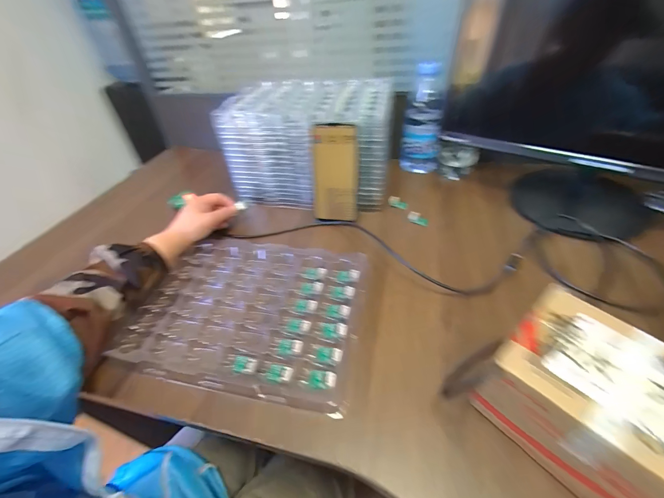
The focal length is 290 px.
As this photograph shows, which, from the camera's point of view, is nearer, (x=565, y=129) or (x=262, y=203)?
(x=262, y=203)

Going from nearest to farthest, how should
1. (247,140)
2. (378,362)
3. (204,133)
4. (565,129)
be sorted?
(378,362) < (247,140) < (565,129) < (204,133)

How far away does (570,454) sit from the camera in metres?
0.208

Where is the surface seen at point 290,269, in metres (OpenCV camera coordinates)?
(-0.060, 0.030, 0.423)

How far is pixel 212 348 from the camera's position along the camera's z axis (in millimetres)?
336

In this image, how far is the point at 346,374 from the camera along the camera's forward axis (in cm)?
31.5

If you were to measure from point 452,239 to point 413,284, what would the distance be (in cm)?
12.9

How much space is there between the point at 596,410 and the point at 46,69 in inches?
69.43

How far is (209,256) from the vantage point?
44.7 centimetres

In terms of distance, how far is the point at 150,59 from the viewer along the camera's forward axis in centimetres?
167.5

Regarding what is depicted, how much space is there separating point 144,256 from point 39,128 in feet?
4.654

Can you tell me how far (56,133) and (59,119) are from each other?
0.073 meters

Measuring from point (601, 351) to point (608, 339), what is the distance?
0.014 metres

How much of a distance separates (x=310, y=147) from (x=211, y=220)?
0.657ft

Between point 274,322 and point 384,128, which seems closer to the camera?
point 274,322

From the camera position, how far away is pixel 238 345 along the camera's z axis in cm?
33.7

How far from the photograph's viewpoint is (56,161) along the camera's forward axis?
1291mm

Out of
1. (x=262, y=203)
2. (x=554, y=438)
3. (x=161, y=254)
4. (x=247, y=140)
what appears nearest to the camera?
(x=554, y=438)

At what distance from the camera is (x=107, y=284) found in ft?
1.165

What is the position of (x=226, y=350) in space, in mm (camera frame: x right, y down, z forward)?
(-121, 117, 332)

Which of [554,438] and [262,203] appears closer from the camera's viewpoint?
[554,438]

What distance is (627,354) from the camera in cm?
21.4

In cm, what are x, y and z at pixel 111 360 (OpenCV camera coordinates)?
(-25.3, 12.8, 33.1)
